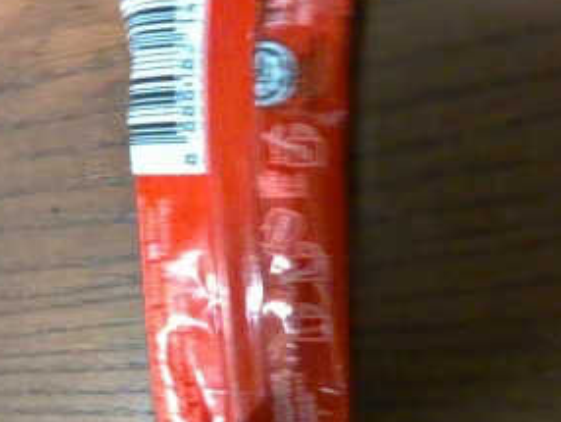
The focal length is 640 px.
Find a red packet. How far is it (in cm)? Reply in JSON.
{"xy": [236, 6], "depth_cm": 8.1}
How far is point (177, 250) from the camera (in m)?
0.090
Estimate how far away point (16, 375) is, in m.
0.114
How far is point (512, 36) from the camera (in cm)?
8.1
